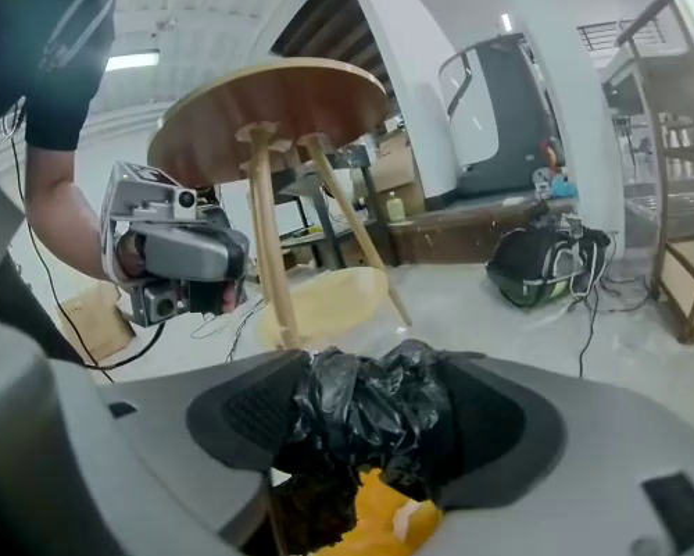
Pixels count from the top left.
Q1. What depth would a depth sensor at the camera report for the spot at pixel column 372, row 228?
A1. 134.0 centimeters

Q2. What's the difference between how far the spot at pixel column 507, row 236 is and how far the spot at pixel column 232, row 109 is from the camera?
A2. 37.5 centimeters

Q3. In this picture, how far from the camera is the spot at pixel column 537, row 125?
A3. 72.0 centimeters

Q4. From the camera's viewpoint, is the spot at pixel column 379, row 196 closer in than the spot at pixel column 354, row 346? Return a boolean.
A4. false

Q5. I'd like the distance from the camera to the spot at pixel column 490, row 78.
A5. 75.8 centimeters

